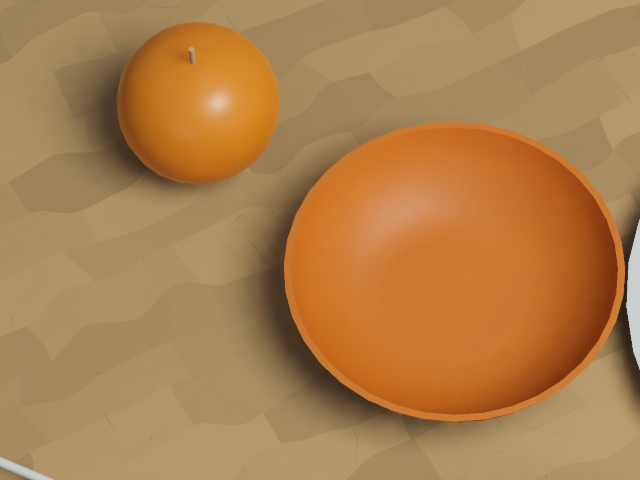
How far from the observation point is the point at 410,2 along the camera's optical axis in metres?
1.22

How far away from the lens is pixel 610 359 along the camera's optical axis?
44.46 inches

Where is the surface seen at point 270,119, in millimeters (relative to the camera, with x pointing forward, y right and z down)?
(1145, -21, -52)

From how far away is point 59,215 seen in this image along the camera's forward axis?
1171mm

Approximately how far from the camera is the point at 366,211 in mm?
1153

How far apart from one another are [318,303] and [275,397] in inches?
1.72

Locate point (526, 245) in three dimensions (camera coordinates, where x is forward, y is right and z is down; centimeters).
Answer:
(115.1, 8.9, 0.2)

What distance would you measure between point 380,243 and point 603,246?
97 millimetres

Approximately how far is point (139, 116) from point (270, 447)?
15.1 centimetres

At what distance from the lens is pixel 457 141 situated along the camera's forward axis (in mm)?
1153

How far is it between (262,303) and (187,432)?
6.8 centimetres

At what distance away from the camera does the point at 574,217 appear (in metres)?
1.14

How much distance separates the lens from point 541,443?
1111 millimetres

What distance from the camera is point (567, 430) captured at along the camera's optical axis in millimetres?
1114
